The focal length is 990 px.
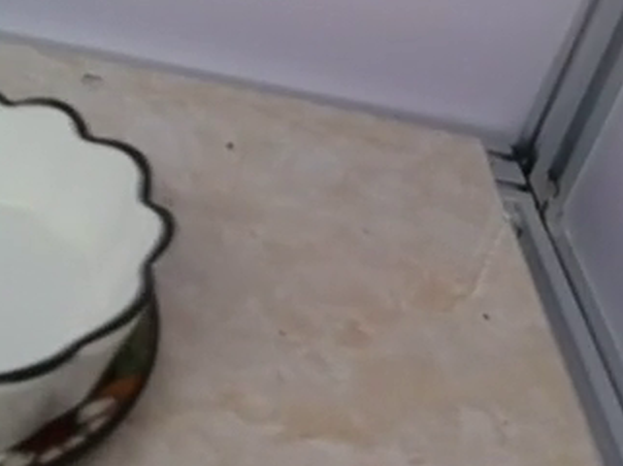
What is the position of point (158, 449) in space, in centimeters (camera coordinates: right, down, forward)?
(-4.6, 6.5, 29.3)

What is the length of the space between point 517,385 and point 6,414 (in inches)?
7.66

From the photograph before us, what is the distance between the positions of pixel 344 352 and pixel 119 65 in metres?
0.20

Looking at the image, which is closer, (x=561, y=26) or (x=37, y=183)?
(x=37, y=183)

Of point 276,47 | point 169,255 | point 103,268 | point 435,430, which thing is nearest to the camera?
point 103,268

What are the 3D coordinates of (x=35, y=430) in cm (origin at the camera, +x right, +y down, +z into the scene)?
(-7.3, 5.2, 25.6)

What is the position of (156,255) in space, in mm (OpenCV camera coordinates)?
(-44, 6, 278)

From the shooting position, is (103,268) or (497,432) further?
(497,432)

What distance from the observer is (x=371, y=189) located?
445mm

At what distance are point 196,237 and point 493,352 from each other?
123 millimetres

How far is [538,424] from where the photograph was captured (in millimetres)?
346

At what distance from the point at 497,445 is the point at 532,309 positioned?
8.7cm

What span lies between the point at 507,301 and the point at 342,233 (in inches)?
2.92

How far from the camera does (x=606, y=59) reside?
515 mm

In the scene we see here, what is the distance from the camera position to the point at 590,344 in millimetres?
411

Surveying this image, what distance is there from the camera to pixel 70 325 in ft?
0.97

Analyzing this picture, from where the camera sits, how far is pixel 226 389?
1.056ft

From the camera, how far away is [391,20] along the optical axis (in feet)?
1.66

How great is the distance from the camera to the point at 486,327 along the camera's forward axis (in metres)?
0.39

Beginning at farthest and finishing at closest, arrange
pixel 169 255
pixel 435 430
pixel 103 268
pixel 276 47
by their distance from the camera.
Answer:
pixel 276 47 → pixel 169 255 → pixel 435 430 → pixel 103 268

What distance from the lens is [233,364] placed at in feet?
1.09

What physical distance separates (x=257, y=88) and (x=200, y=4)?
0.06 metres

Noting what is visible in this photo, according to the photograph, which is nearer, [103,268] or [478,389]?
[103,268]
